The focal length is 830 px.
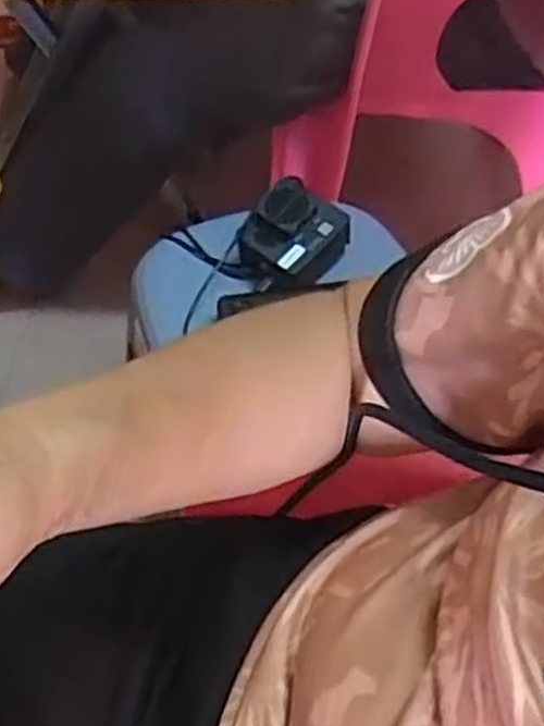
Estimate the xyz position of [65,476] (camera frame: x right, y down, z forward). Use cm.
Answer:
(-5.9, 3.2, 22.5)

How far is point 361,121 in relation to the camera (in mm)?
971

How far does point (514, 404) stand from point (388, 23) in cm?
62.8

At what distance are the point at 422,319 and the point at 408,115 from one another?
697mm

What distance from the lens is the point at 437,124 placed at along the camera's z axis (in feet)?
3.24

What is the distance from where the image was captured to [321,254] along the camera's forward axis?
75.4cm

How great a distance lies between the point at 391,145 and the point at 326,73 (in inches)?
5.64

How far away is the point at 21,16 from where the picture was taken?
0.93m

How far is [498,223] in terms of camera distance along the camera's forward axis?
0.32 m

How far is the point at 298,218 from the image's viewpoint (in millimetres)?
747

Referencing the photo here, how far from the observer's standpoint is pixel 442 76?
0.92 metres

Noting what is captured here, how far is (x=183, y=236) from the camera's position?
2.640 ft

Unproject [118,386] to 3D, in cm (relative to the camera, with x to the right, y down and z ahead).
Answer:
(-5.0, 0.8, 25.9)

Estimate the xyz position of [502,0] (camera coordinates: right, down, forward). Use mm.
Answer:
(211, -348, 859)

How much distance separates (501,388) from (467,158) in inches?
30.61

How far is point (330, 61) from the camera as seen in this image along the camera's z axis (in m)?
0.89
